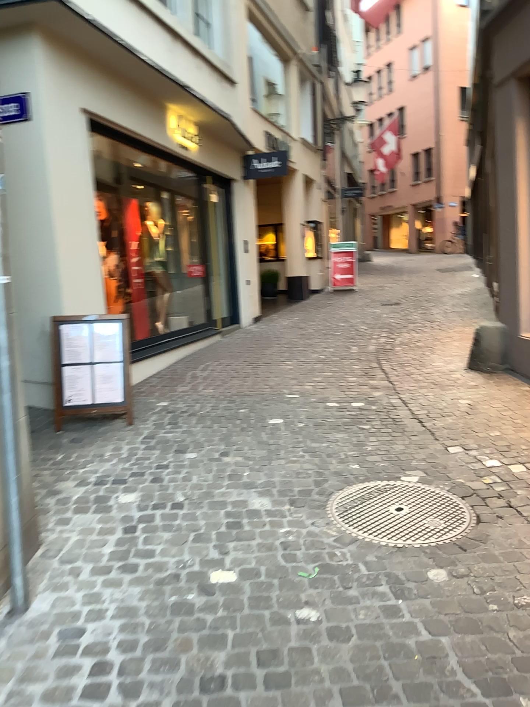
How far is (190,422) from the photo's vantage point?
14.6ft

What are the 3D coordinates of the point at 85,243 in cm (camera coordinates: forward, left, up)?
(495, 149, 86)

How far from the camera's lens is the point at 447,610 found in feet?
7.08

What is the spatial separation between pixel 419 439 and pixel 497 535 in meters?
1.35

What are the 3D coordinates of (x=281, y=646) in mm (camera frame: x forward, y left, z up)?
(2002, -60, -1020)

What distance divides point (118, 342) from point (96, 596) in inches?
96.6

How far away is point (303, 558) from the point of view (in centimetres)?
256

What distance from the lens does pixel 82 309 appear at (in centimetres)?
496

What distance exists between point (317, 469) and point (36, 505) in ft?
5.18

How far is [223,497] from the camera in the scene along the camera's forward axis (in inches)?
125

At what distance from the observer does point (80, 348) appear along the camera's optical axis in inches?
173

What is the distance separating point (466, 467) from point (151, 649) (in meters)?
2.20

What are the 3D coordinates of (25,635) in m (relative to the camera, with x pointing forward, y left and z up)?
(2.12, 0.86, -1.04)

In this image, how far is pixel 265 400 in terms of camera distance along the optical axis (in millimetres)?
4945

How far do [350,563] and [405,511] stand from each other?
58cm

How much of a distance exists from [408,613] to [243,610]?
61cm

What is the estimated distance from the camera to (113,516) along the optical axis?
9.74ft

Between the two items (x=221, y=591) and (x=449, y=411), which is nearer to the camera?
(x=221, y=591)

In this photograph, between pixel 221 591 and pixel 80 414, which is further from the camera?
pixel 80 414

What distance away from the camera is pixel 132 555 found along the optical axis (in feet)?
8.54
